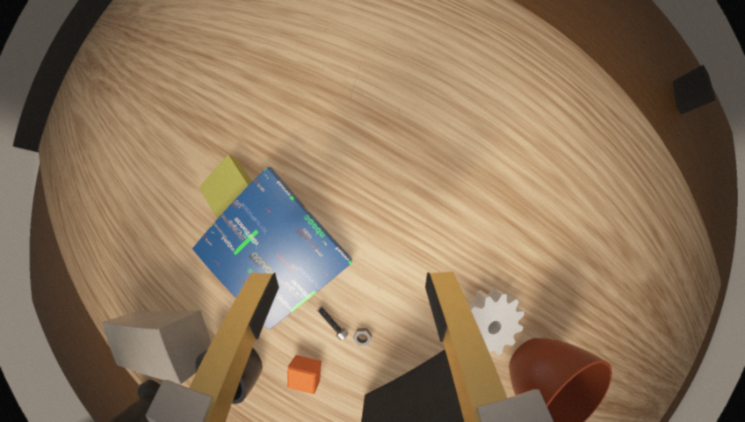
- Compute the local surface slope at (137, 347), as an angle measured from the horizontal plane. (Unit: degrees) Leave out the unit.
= 0
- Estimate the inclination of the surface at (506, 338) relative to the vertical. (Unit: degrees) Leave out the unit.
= 90
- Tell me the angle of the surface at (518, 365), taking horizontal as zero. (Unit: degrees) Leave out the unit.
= 76
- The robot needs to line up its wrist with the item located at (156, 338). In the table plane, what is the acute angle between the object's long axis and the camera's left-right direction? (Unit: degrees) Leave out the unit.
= 12
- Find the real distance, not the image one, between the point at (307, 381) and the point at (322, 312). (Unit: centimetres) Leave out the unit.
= 6.0
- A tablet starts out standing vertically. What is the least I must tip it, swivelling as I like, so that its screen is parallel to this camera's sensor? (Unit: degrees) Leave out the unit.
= 86
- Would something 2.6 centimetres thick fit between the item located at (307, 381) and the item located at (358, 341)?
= Yes
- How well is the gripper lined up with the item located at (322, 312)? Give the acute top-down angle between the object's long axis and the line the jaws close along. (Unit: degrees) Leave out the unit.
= 52
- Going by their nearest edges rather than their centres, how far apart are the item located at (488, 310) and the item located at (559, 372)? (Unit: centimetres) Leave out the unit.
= 1.7
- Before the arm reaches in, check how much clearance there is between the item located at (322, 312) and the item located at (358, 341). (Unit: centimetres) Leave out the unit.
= 0.5
